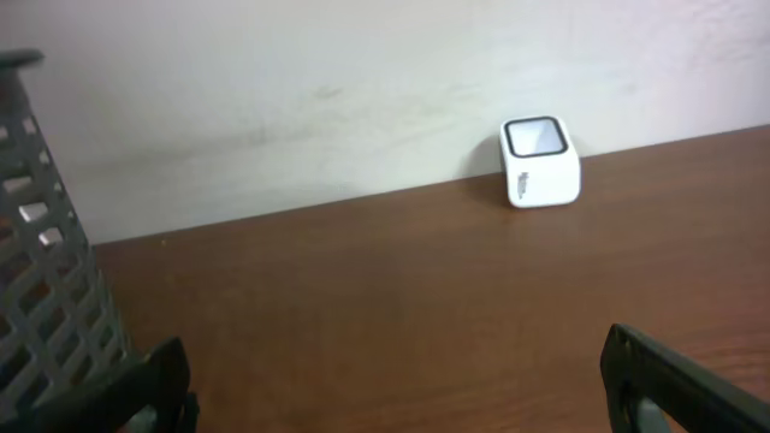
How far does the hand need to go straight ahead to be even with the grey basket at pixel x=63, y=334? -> 4.9 in
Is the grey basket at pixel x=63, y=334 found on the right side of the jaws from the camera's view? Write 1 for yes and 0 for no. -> 0
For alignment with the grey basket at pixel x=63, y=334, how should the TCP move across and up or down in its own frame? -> 8.5 in to the left and 4.4 in down
